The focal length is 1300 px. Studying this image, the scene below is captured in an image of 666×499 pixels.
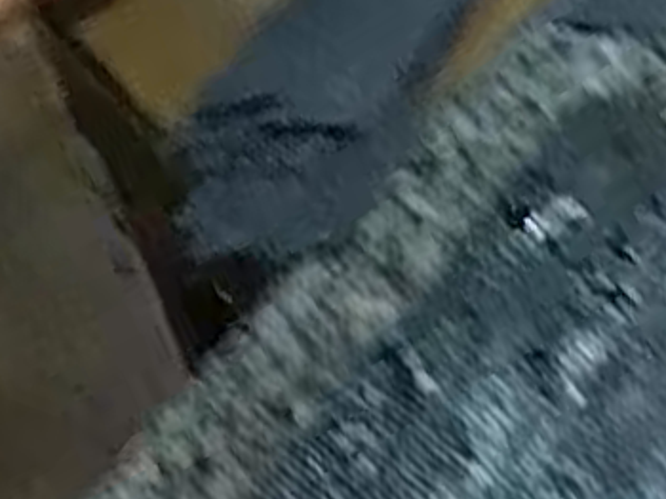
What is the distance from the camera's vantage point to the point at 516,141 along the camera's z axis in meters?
0.38

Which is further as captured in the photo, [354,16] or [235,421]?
[354,16]

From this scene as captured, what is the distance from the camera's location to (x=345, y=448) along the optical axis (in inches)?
13.27

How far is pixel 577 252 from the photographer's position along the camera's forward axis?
36.0cm

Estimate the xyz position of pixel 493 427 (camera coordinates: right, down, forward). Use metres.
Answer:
(0.041, 0.045, 0.334)

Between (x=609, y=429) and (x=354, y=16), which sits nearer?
(x=609, y=429)

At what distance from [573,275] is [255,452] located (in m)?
0.10

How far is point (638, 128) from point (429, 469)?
12.3 cm

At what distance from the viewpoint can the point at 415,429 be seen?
0.34m

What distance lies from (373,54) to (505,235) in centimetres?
7.7

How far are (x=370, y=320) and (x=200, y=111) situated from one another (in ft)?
0.30

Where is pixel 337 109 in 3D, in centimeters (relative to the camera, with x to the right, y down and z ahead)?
(0.1, -4.2, 39.4)

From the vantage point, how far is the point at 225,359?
358 millimetres

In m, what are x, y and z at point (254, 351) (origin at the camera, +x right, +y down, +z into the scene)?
(-0.021, 0.027, 0.355)

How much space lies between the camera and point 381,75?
399 mm

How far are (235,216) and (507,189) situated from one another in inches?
3.14

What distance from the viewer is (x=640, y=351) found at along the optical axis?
0.34 m

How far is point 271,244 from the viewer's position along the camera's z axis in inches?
14.86

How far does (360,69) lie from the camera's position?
15.76 inches

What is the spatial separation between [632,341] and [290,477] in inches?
3.76
